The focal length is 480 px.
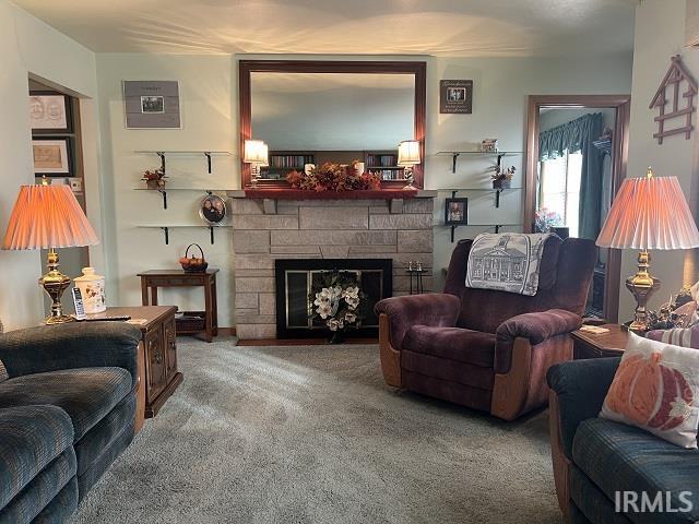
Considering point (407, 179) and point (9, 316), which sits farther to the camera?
point (407, 179)

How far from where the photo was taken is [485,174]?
4391mm

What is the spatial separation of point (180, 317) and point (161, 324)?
1614 millimetres

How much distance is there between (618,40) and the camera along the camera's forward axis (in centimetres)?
383

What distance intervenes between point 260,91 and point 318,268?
65.3 inches

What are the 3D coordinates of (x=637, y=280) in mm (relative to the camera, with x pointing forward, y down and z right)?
(2244, 85, 1360)

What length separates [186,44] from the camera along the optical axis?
3889 millimetres

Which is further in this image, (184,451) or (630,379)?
(184,451)

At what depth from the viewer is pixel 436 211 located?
441 centimetres

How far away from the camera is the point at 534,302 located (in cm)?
292

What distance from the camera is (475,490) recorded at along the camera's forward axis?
1.94 m

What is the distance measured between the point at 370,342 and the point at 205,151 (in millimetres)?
2248

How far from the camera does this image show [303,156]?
4250 mm

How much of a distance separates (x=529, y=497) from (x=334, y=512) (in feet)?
2.55

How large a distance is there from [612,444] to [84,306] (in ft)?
8.53

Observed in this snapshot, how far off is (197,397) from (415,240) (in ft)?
7.53

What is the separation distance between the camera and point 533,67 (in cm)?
429

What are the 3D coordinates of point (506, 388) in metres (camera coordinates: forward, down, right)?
(2.45, 0.65, 0.81)

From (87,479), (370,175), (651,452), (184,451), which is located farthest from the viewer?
(370,175)

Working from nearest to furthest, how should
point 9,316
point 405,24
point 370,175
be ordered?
point 9,316 → point 405,24 → point 370,175

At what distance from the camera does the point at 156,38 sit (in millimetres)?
3752

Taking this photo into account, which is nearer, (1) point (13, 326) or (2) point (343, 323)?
(1) point (13, 326)

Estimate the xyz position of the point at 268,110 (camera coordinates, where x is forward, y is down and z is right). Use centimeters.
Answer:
(425, -135, -73)
